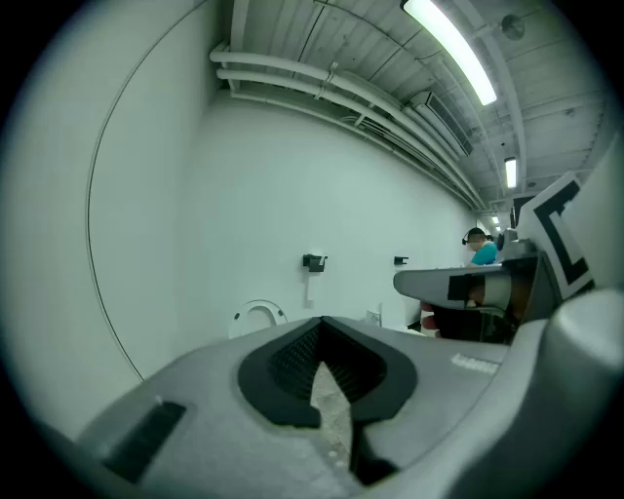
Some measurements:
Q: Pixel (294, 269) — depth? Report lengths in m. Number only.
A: 1.21
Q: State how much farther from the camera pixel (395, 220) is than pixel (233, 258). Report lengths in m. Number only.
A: 0.61
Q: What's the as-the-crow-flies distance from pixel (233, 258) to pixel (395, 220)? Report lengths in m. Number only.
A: 1.75
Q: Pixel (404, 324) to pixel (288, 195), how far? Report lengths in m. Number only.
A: 1.62
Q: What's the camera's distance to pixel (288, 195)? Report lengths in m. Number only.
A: 1.18
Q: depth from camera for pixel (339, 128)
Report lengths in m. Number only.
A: 1.37
